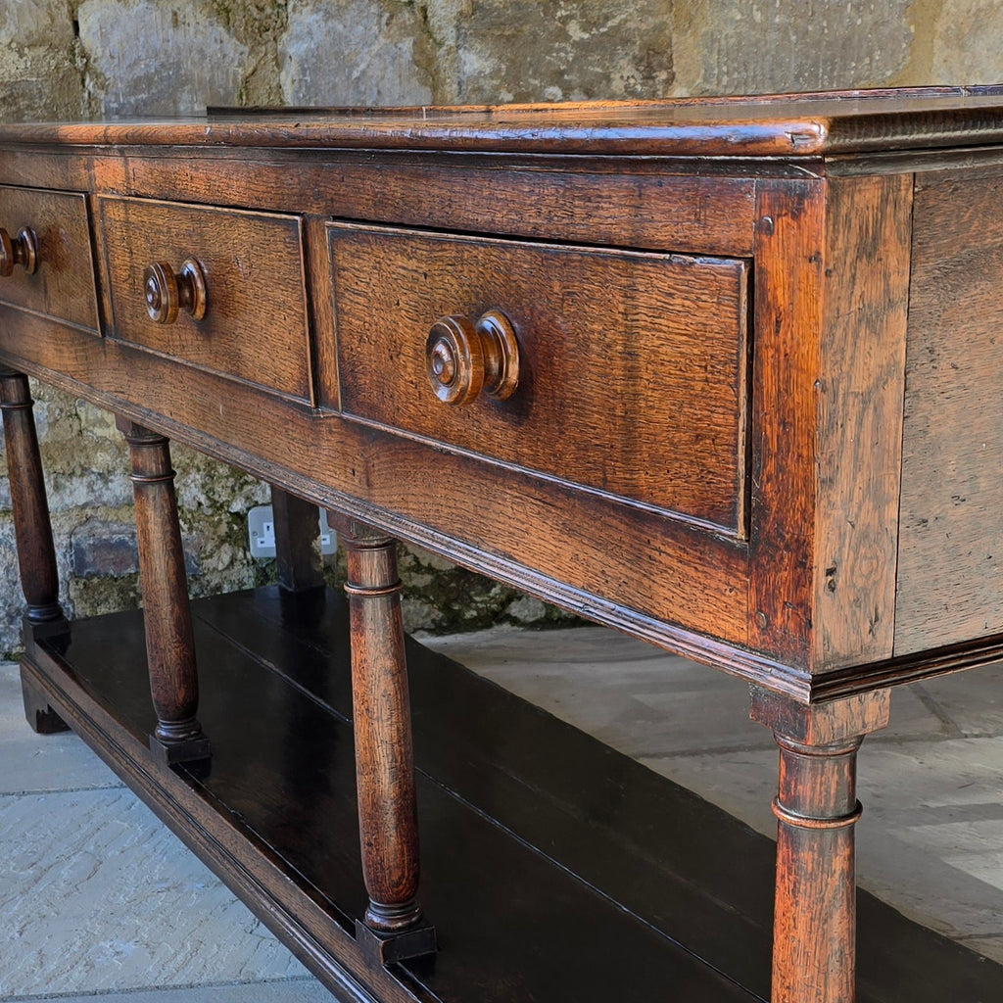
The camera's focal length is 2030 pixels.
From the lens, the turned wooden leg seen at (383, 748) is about 161 centimetres away.
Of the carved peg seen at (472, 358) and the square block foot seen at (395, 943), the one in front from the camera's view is the carved peg.
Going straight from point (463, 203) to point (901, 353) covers 34 centimetres.
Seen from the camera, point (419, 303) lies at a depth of 140 centimetres.
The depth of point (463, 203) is 133 centimetres.
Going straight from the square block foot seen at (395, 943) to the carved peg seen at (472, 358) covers 57 centimetres.
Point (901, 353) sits 114 centimetres from the camera.
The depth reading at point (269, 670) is 234 centimetres.
